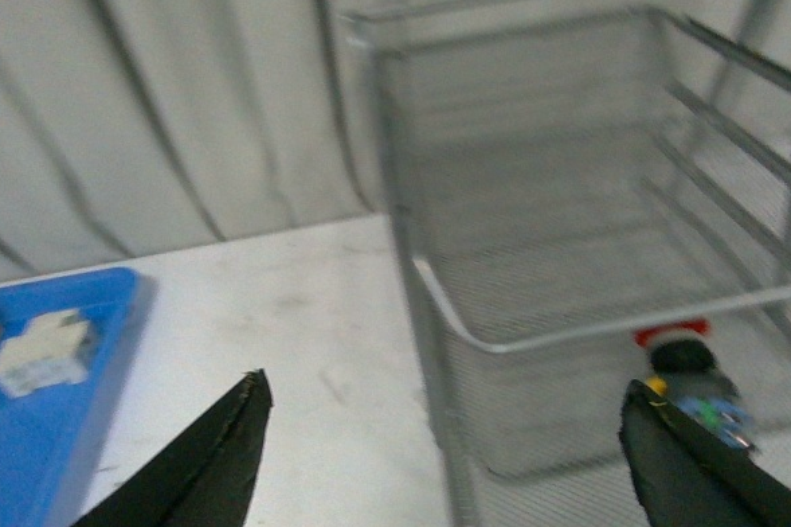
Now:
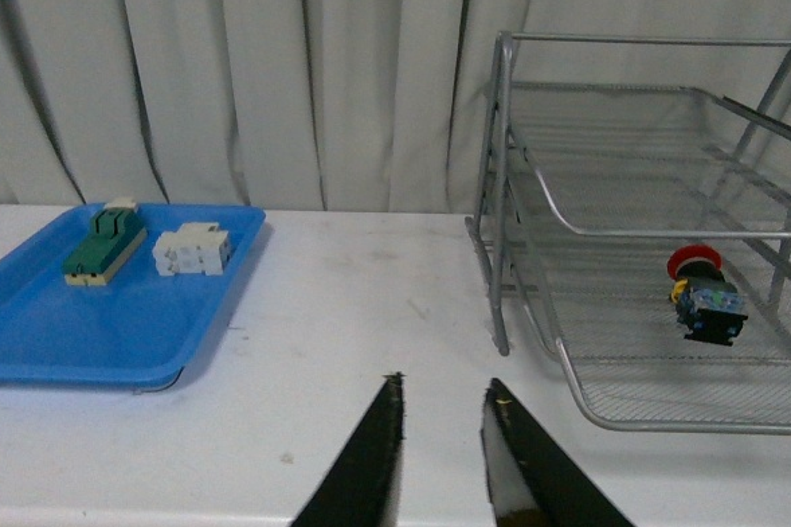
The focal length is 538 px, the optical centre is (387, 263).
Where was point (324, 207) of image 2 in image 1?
[218, 238]
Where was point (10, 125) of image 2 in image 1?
out of view
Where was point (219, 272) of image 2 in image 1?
[85, 376]
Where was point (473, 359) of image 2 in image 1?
[404, 462]
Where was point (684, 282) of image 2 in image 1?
[662, 385]
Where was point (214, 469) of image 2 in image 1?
out of view
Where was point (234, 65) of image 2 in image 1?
[31, 102]
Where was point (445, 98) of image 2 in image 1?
[322, 89]
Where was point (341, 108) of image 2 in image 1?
[193, 126]
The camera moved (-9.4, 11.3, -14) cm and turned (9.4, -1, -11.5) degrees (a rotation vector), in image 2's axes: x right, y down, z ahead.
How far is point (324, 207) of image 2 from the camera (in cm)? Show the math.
Same point in image 1: (218, 238)
Lens distortion: small
Without the rotation = (218, 238) rotated by (-9.4, 1, 11.5) degrees = (228, 294)
Parallax in x = 228 - 324 = -96 px
Pixels from centre = 228 - 387 = -159 px
Depth = (focal length · move right - pixels from centre · move ahead) / parallax = (538 · (-9.4) - (-159) · (-14)) / (-96) = (-5057.2 - 2226) / (-96) = -7283.2 / (-96) = 75.9 cm
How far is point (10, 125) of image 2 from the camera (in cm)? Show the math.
Same point in image 1: out of view, so can't triangulate
Depth ≈ 67.3 cm
